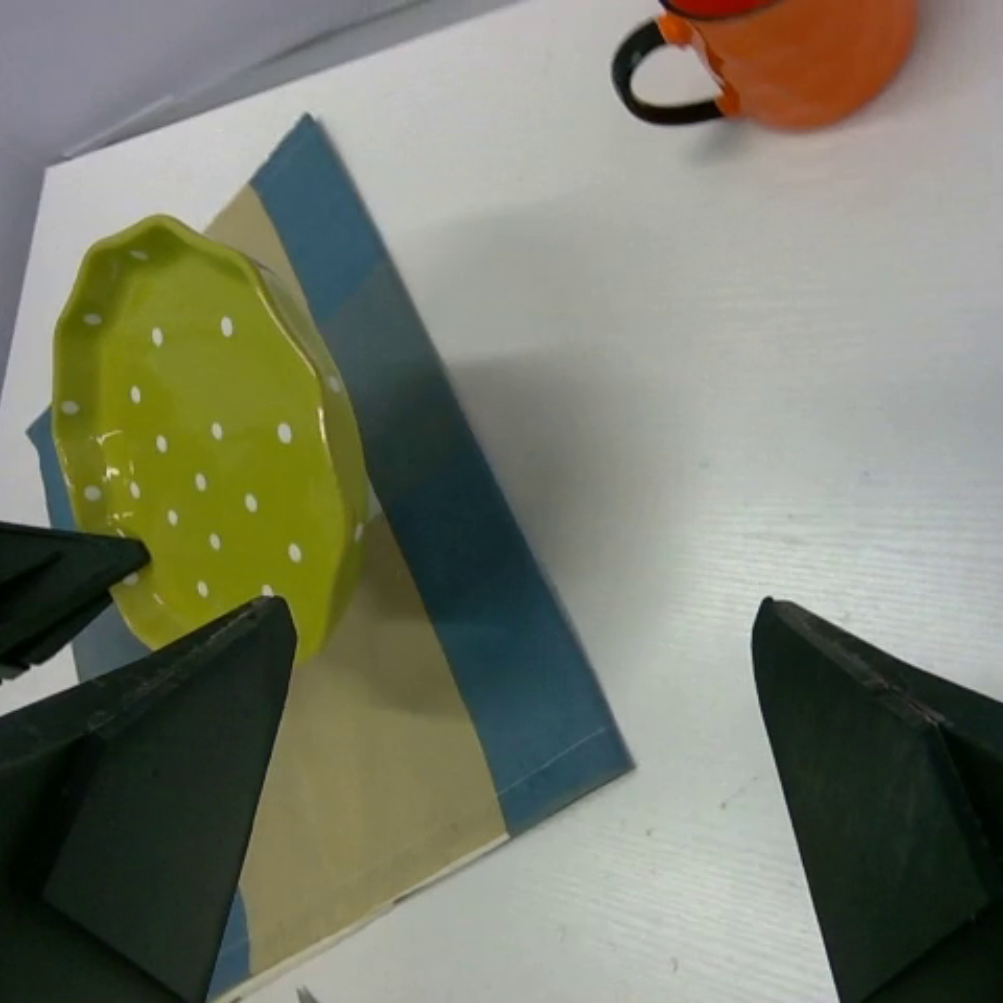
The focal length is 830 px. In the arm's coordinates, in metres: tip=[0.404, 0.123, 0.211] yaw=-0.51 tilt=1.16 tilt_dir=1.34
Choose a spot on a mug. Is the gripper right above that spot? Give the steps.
Mug: pixel (797, 63)
Spot straight below the gripper: (814, 649)
Offset right in the image ≈ 0.025 m, after correcting for the viewing angle (in raw pixels, the point is left of the landing spot)
Offset up in the image ≈ 0.219 m
Image right, in the arm's axes = (cos(yaw), sin(yaw)) = (cos(-0.51), sin(-0.51)) = (0.873, -0.488)
Image up, in the arm's axes = (-sin(yaw), cos(yaw)) = (0.488, 0.873)
Move = offset right * image right + offset up * image up = 0.025 * (0.873, -0.488) + 0.219 * (0.488, 0.873) = (0.129, 0.179) m
New position = tip + move = (0.404, 0.123) + (0.129, 0.179) = (0.533, 0.302) m
Distance to move = sqrt(0.129^2 + 0.179^2) = 0.221 m
Lined up (within 0.02 m)? 0.221 >= 0.02, so no
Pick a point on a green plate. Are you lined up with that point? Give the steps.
Green plate: pixel (201, 416)
Spot straight below the gripper: (814, 649)
Offset right in the image ≈ -0.208 m
Offset up in the image ≈ 0.098 m
Image right, in the arm's axes = (cos(yaw), sin(yaw)) = (cos(-0.51), sin(-0.51)) = (0.873, -0.488)
Image up, in the arm's axes = (-sin(yaw), cos(yaw)) = (0.488, 0.873)
Move = offset right * image right + offset up * image up = -0.208 * (0.873, -0.488) + 0.098 * (0.488, 0.873) = (-0.134, 0.187) m
New position = tip + move = (0.404, 0.123) + (-0.134, 0.187) = (0.270, 0.310) m
Distance to move = sqrt((-0.134)^2 + 0.187^2) = 0.230 m
Lined up (within 0.02 m)? 0.230 >= 0.02, so no
